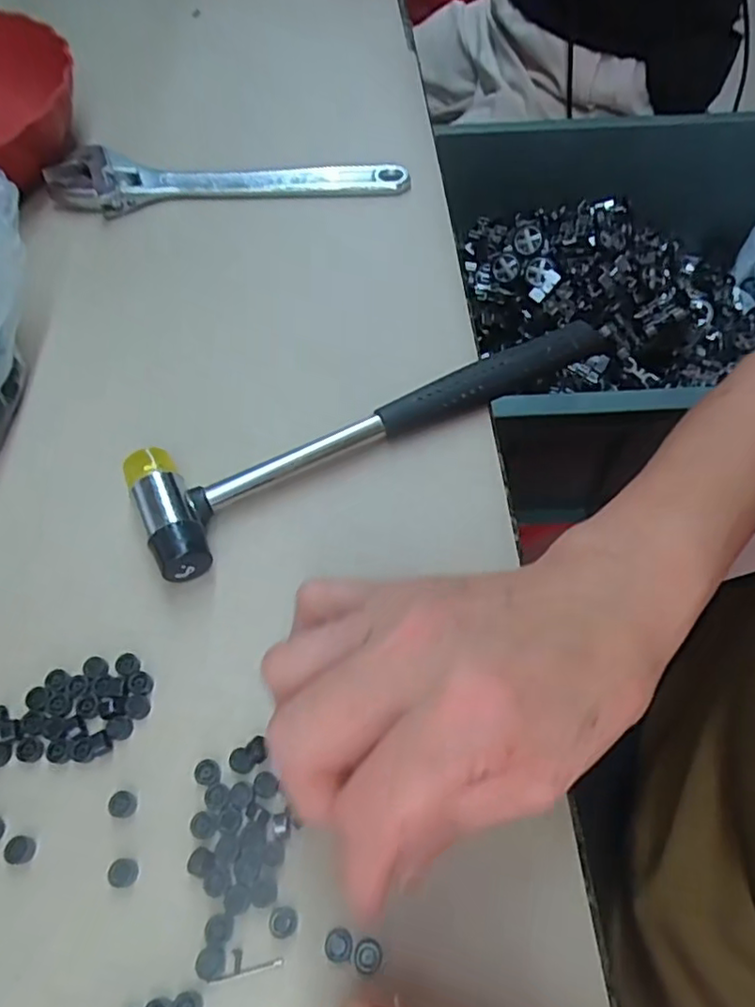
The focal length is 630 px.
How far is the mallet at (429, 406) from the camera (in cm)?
31.1
